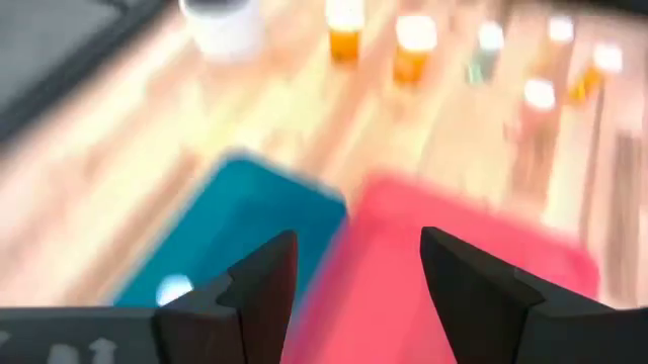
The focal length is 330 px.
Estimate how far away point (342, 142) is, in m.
0.384
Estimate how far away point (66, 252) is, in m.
0.324
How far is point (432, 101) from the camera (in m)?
0.413
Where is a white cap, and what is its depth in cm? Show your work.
Position in the image: (415, 25)
Endpoints: (396, 33), (436, 33)
Size in the image = 436 − 396 = 40 px
Physical size ≈ 4.6 cm
Depth = focal length × physical size ÷ size in the image = 330 × 4.6 ÷ 40 = 37.9 cm
